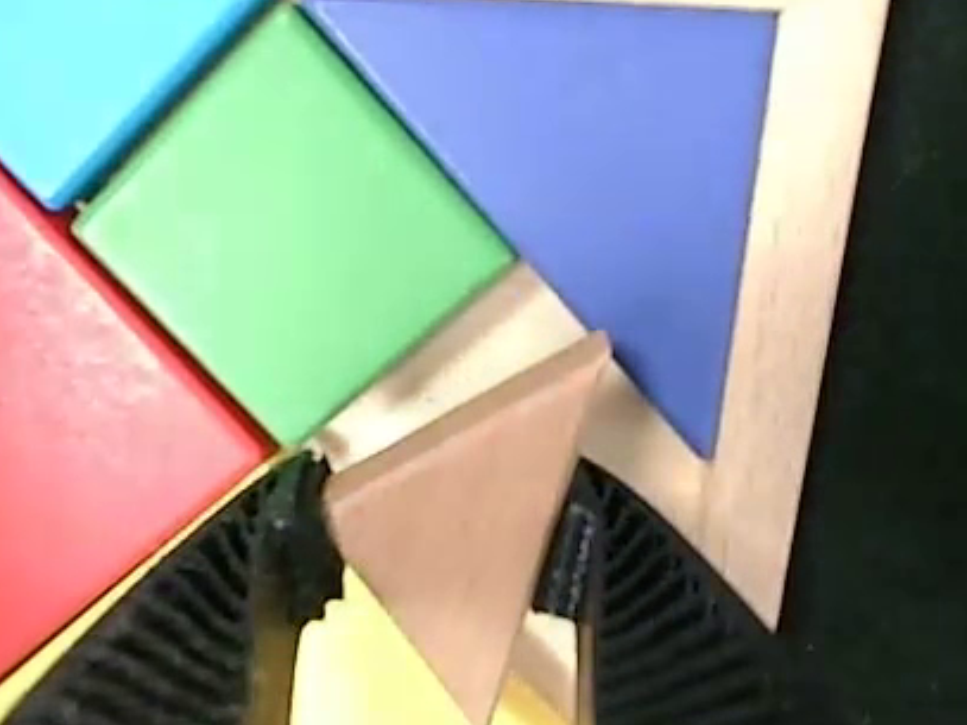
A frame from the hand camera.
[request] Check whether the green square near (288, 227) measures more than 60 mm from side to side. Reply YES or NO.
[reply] NO.
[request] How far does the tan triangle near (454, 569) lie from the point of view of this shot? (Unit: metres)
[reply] 0.116 m.
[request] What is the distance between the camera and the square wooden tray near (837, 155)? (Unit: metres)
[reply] 0.114 m.
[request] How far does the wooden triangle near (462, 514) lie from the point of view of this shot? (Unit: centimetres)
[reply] 11.4 cm.
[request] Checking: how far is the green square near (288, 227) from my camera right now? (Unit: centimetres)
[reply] 11.8 cm.
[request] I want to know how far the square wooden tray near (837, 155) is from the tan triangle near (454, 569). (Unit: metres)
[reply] 0.060 m.
